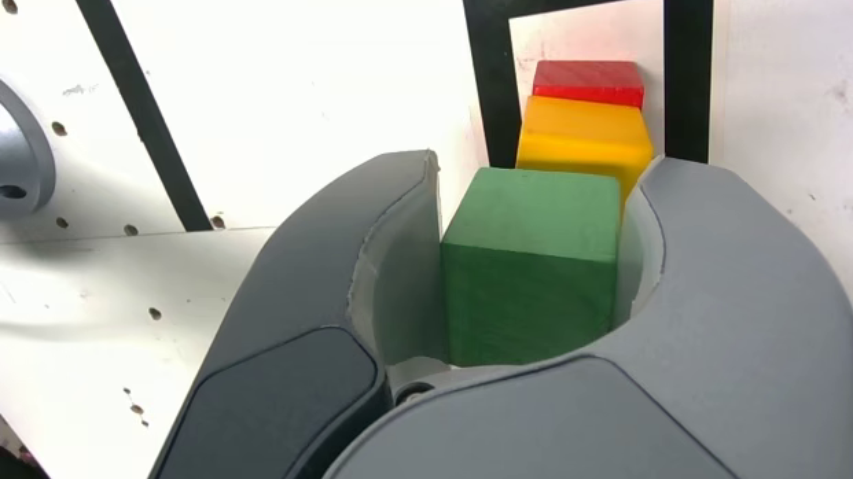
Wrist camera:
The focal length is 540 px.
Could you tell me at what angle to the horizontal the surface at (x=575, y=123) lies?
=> approximately 90°
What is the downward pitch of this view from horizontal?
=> approximately 55°
